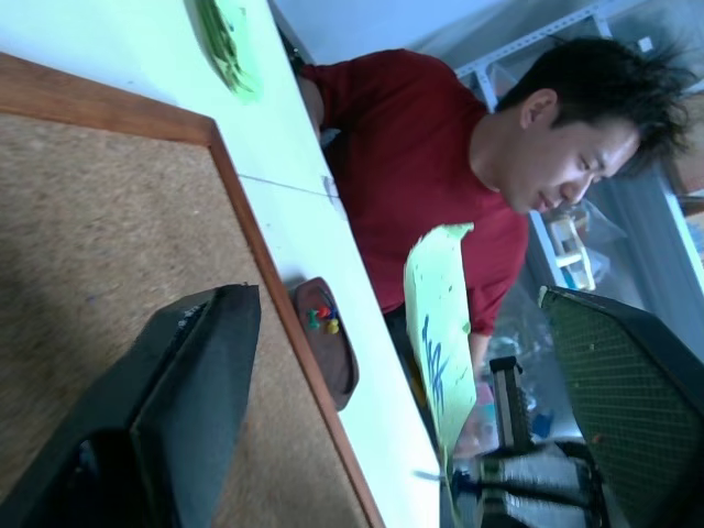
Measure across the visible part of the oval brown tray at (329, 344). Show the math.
Physical size ≈ 9.1 cm
Endpoints: (305, 280), (350, 397)
Size in pixels = √((350 - 305)² + (397 - 280)²) = 125 px
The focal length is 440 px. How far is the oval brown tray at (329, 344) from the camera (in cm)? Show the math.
Distance = focal length × physical size / size in pixels = 440 × 9.1 / 125 = 32.0 cm
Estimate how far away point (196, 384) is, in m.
0.065
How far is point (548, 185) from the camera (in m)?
0.680
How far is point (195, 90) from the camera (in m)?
0.271
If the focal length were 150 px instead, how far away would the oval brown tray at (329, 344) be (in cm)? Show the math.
Distance = focal length × physical size / size in pixels = 150 × 9.1 / 125 = 10.9 cm
